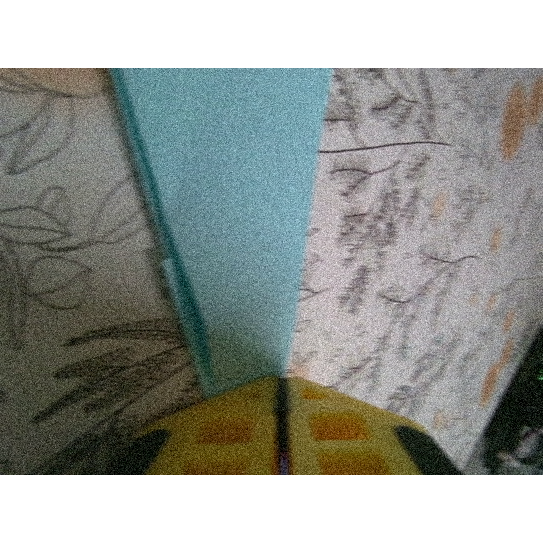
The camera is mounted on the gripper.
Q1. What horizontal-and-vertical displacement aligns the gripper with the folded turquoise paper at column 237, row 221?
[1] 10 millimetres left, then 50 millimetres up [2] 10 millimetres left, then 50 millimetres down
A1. [1]

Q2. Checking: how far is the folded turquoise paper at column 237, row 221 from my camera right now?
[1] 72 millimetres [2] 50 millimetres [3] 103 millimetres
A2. [1]

